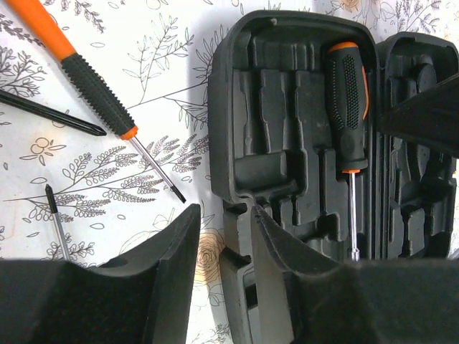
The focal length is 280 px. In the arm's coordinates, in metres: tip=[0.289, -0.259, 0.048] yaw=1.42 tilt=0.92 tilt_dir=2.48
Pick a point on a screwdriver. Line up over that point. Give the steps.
Screwdriver: pixel (31, 11)
Spot straight below the gripper: (194, 199)
Gap right in the picture ~ -0.080 m
Gap up in the picture ~ 0.091 m
Picture right, in the arm's axes = (cos(yaw), sin(yaw)) = (cos(1.42), sin(1.42)) = (0.150, 0.989)
Picture up, in the arm's axes = (-sin(yaw), cos(yaw)) = (-0.989, 0.150)
Move = gap right * picture right + gap up * picture up = -0.080 * (0.150, 0.989) + 0.091 * (-0.989, 0.150) = (-0.102, -0.065) m
Target = tip + move = (0.289, -0.259) + (-0.102, -0.065) = (0.187, -0.324) m
Length of the move = sqrt((-0.102)**2 + (-0.065)**2) = 0.121 m
Lined up before moving (within 0.02 m)? 0.121 >= 0.02, so no
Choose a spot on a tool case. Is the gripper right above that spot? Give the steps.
Tool case: pixel (273, 157)
Spot straight below the gripper: (194, 199)
Gap right in the picture ~ 0.049 m
Gap up in the picture ~ 0.027 m
Picture right, in the arm's axes = (cos(yaw), sin(yaw)) = (cos(1.42), sin(1.42)) = (0.150, 0.989)
Picture up, in the arm's axes = (-sin(yaw), cos(yaw)) = (-0.989, 0.150)
Move = gap right * picture right + gap up * picture up = 0.049 * (0.150, 0.989) + 0.027 * (-0.989, 0.150) = (-0.019, 0.053) m
Target = tip + move = (0.289, -0.259) + (-0.019, 0.053) = (0.270, -0.206) m
Length of the move = sqrt((-0.019)**2 + 0.053**2) = 0.056 m
Lined up (within 0.02 m)? 0.056 >= 0.02, so no
